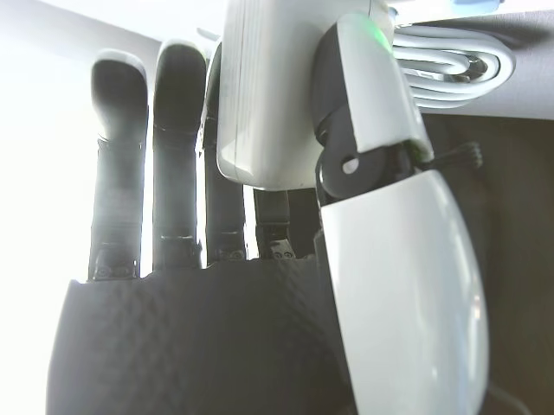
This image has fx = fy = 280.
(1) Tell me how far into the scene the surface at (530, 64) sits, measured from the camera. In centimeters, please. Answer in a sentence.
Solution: The range from the camera to the surface at (530, 64) is 23.3 centimeters.
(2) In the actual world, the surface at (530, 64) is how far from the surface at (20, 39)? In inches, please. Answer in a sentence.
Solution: Going straight from the surface at (530, 64) to the surface at (20, 39) covers 19.4 inches.
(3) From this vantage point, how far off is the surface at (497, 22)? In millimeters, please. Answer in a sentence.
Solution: The surface at (497, 22) has a depth from the camera of 176 millimeters.
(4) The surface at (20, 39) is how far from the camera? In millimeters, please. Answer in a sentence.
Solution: The estimated depth of the surface at (20, 39) from the camera is 263 millimeters.
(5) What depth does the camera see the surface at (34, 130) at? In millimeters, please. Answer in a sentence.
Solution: In camera coordinates, the surface at (34, 130) has a depth of 282 millimeters.
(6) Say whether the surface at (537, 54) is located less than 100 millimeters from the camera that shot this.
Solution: no
